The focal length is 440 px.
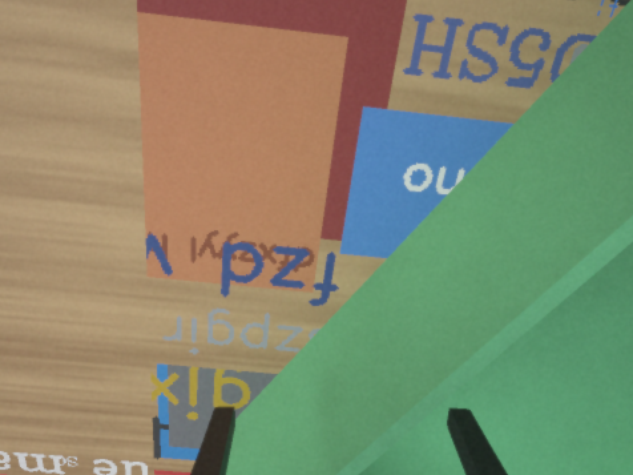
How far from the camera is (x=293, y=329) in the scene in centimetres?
18.5

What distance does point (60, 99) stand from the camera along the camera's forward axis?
0.14m

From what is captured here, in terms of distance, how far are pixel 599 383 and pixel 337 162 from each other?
0.15 m

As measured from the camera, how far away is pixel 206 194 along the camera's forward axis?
6.29 inches

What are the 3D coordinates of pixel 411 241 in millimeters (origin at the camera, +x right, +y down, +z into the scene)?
(35, 2, 164)

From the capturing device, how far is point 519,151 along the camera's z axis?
14.1cm

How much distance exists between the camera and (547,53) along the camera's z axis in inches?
5.69

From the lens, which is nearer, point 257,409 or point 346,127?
point 346,127

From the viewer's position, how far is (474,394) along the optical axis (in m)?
0.20

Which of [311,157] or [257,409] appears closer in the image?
[311,157]

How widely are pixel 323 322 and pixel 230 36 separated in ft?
0.37

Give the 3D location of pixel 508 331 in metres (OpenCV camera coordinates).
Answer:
(0.044, 0.022, 0.103)

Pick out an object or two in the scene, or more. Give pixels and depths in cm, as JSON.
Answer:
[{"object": "bin", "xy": [516, 261], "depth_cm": 11.2}]

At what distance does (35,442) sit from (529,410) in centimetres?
23.2

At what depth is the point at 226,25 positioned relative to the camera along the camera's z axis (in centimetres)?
13.8

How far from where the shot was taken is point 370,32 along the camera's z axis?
0.14 metres
